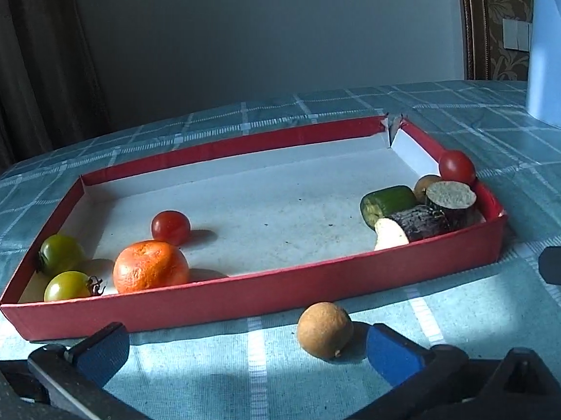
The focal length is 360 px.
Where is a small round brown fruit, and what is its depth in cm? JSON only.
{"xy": [324, 331], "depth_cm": 15.2}
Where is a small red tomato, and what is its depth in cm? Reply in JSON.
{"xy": [170, 228], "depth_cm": 24.3}
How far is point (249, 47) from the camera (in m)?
1.01
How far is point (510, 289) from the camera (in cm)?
16.6
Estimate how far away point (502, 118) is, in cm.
37.8
